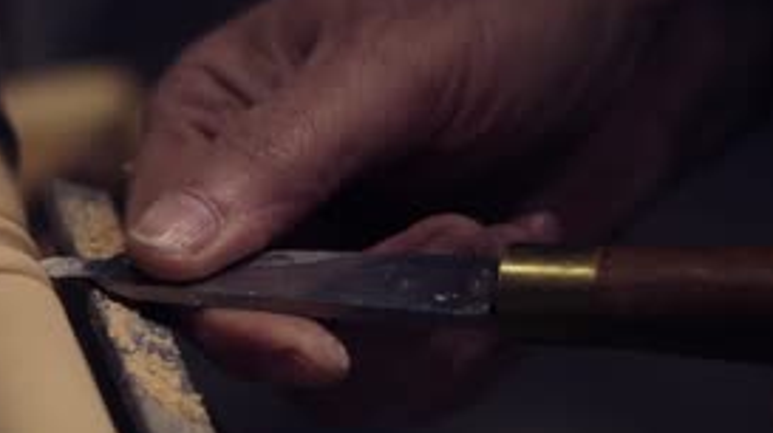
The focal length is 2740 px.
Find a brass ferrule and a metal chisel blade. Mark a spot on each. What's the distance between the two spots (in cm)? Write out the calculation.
Brass ferrule: pixel (547, 281), depth ~ 57.1 cm
Metal chisel blade: pixel (315, 284), depth ~ 59.3 cm
Offset in the image plane ~ 4.7 cm
Depth offset = 59.3 - 57.1 = 2.2 cm
Total distance = sqrt(offset in the image plane**2 + depth offset**2) = sqrt(4.7**2 + 2.2**2) = 5.2 cm
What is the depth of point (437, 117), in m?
0.702
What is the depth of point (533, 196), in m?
0.777
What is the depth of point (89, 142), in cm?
86.0
